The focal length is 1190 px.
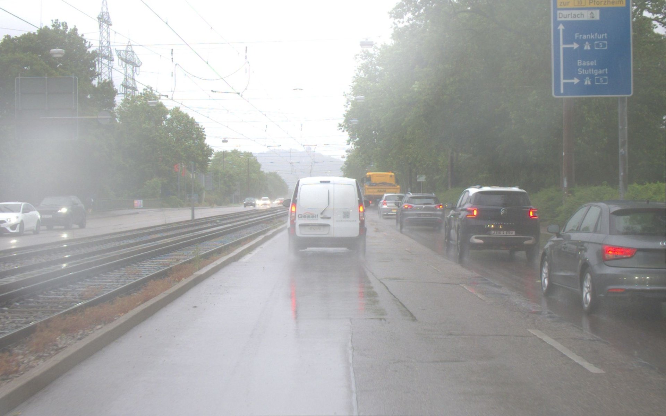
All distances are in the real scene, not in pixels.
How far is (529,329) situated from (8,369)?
19.4ft

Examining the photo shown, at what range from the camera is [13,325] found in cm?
1483

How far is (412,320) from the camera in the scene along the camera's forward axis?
45.4 ft

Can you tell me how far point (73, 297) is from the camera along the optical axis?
18745mm

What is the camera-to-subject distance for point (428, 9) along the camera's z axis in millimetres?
49163

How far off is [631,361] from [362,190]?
582 inches

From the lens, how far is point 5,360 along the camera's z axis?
1005cm

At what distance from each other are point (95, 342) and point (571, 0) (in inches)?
1180

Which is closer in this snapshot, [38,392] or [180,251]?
[38,392]

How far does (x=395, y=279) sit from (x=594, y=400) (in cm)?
1135

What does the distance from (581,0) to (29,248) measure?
63.3 feet

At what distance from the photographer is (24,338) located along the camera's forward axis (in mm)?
13078

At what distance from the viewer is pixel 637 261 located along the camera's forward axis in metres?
13.6

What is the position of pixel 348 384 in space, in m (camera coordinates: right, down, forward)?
(0.14, 1.41, 9.33)

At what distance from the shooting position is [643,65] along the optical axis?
3882 centimetres

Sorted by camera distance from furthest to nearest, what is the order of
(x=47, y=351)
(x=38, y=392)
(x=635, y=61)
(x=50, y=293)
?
1. (x=635, y=61)
2. (x=50, y=293)
3. (x=47, y=351)
4. (x=38, y=392)

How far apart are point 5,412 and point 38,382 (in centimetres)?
89

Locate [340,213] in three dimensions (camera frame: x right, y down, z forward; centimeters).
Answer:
(20, 20, 2546)

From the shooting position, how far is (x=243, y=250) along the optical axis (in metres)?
28.3

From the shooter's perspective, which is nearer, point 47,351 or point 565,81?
point 47,351

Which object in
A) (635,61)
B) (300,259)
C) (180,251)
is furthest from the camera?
(635,61)

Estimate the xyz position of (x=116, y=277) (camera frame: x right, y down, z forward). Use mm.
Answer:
(-4172, 1428, 23145)
